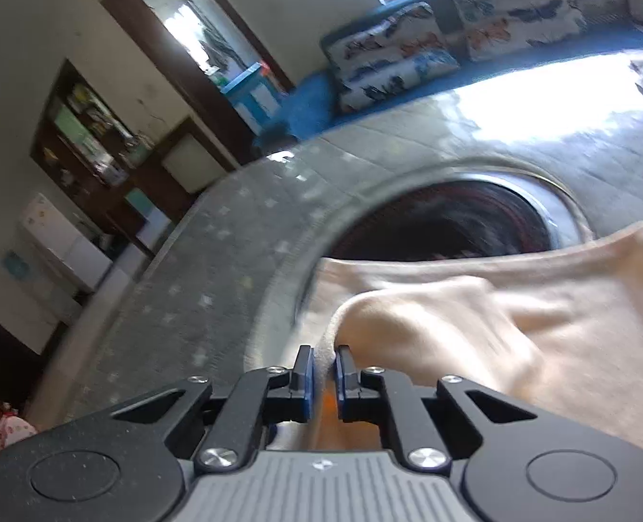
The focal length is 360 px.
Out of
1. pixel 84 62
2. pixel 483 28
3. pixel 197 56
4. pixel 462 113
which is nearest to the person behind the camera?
pixel 462 113

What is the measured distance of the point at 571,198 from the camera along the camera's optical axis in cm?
23.0

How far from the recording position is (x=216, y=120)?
2615 mm

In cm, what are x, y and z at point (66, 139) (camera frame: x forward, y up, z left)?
(346.1, 155.4, 321.4)

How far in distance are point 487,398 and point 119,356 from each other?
1.928 feet

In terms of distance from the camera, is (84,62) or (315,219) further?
(84,62)

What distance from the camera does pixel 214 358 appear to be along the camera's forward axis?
35.6 cm

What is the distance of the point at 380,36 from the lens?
1477mm

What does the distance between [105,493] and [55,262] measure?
4.880 metres

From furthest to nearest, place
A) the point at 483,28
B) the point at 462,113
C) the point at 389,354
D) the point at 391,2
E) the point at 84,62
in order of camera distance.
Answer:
the point at 84,62 > the point at 391,2 > the point at 483,28 > the point at 462,113 > the point at 389,354

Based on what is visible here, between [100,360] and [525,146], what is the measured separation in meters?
0.729

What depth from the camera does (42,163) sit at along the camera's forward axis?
363.7cm

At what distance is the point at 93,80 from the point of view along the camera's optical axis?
244.3 centimetres

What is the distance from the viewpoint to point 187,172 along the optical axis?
3.013 meters

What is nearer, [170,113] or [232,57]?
[170,113]

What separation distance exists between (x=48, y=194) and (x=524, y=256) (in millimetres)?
5329

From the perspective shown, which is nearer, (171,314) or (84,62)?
(171,314)

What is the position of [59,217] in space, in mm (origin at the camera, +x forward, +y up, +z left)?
(3597, 570, 3325)

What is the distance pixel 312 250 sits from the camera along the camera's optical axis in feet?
1.273

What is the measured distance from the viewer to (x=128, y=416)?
6.8 cm

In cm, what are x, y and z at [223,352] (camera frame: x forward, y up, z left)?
(35.3, -9.5, 10.2)

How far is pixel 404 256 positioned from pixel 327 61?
1.994 metres

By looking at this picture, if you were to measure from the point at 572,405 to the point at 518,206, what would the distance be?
0.174 meters
